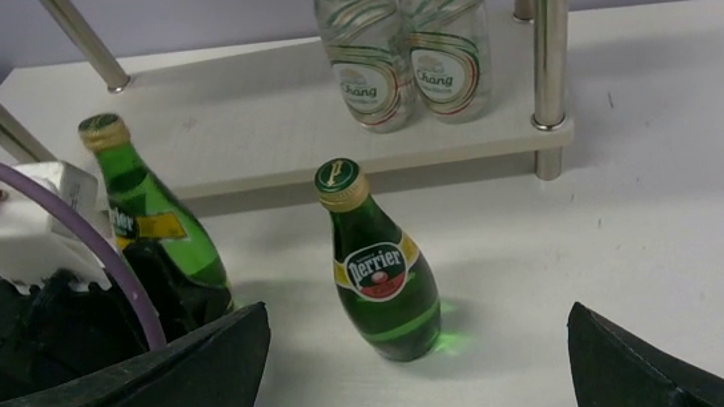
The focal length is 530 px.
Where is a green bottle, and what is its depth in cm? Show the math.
Pixel: (147, 212)
Endpoints: (116, 232), (170, 191)
Apparent span = sqrt((170 - 116)^2 + (232 - 191)^2) = 68 px
Physical span: about 4.1 cm
Distance from the camera = focal length * physical span / apparent span = 530 * 4.1 / 68 = 32.0 cm
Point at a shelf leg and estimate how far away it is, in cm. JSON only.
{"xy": [79, 31], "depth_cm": 53.0}
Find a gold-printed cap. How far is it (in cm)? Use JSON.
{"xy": [101, 132], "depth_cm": 29.4}
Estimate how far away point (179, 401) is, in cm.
9.9
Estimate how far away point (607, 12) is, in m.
0.628
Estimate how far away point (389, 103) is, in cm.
44.1
